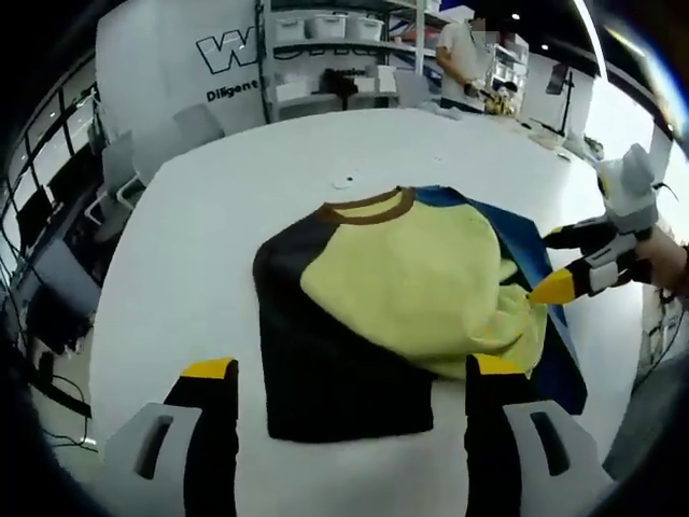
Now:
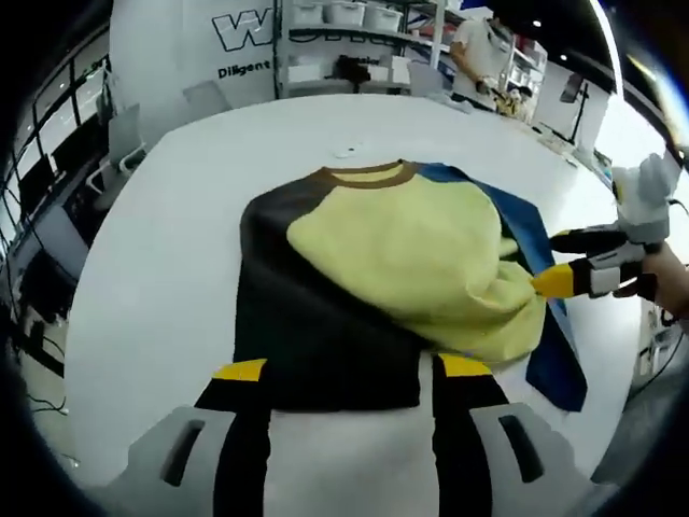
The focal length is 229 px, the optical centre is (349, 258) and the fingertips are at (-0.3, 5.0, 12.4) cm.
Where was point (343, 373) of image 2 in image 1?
[363, 407]
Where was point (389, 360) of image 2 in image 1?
[404, 392]
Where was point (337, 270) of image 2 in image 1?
[350, 316]
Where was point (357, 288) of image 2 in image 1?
[371, 331]
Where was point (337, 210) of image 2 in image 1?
[344, 250]
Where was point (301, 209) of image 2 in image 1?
[311, 252]
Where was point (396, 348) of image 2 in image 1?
[410, 382]
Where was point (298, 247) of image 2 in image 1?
[312, 294]
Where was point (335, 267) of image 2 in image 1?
[348, 313]
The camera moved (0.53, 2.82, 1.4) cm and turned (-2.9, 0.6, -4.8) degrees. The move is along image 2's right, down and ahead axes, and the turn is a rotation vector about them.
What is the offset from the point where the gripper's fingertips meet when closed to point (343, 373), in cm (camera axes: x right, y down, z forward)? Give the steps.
Same point in image 1: (363, 407)
Lens distortion: too large to triangulate
Estimated depth ≈ 12.9 cm
Right of the camera ≈ -0.3 cm
Down from the camera ≈ 7.1 cm
Offset = (right, down, depth) - fingertips = (-0.3, 7.1, 12.9) - (-0.3, 5.0, 12.4) = (0.0, 2.1, 0.5) cm
If I closed now, would that point be between the fingertips? no
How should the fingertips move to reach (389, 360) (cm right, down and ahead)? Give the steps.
Same point in image 1: (404, 392)
Lens distortion: too large to triangulate
Estimated depth ≈ 13.8 cm
Right of the camera ≈ 2.6 cm
Down from the camera ≈ 6.7 cm
Offset = (right, down, depth) - fingertips = (2.6, 6.7, 13.8) - (-0.3, 5.0, 12.4) = (2.9, 1.7, 1.4) cm
If I closed now, would that point be between the fingertips? maybe
